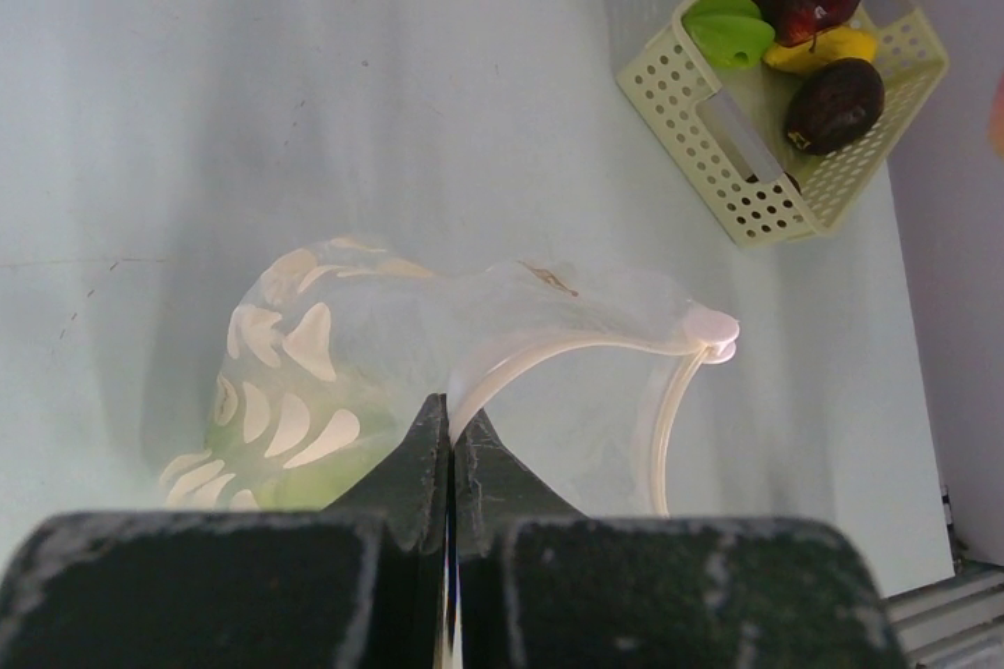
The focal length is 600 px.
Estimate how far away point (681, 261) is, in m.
0.509
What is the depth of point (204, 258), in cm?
35.9
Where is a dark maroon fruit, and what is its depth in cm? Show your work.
Location: (837, 105)
Endpoints: (813, 76), (855, 139)
Size in the image = √((855 - 813)² + (139 - 76)²) = 76 px
Actual size ≈ 7.0 cm
Distance = focal length × actual size / size in the image = 600 × 7.0 / 76 = 55.3 cm
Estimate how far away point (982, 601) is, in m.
0.611
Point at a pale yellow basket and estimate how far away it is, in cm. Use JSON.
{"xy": [714, 114], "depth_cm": 45.8}
